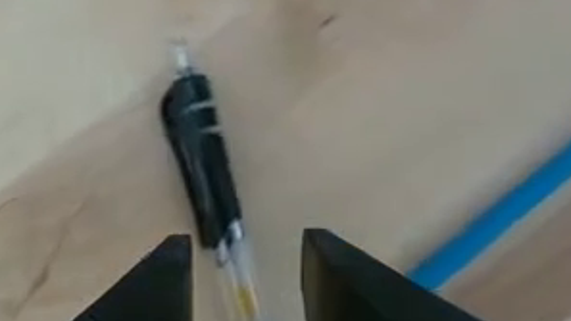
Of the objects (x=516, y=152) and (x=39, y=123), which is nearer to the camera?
(x=39, y=123)

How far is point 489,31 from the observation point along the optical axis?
7.75 inches

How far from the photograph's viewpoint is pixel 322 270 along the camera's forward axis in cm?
9.3

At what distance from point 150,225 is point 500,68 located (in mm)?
115

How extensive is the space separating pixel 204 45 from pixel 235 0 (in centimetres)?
1.6

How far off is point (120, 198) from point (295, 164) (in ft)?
0.17

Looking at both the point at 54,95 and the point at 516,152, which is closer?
the point at 54,95

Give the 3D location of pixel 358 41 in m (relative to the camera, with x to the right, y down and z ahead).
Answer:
(0.021, -0.036, 0.191)

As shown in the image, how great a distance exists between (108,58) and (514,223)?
0.13 meters

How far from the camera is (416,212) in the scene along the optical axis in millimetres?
194

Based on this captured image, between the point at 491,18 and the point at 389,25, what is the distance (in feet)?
0.10

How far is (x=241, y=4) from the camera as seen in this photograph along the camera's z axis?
185 millimetres

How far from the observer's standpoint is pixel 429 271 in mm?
194

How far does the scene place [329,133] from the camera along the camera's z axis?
190 mm

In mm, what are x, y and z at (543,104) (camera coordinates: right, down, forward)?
(76, -17, 200)

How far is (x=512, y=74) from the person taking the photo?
19.8 centimetres

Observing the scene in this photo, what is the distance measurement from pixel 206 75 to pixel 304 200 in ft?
0.15

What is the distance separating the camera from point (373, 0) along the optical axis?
19.1 centimetres

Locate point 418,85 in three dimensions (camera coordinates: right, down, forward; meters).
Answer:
(0.038, -0.022, 0.194)

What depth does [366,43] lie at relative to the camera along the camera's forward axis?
0.627 feet
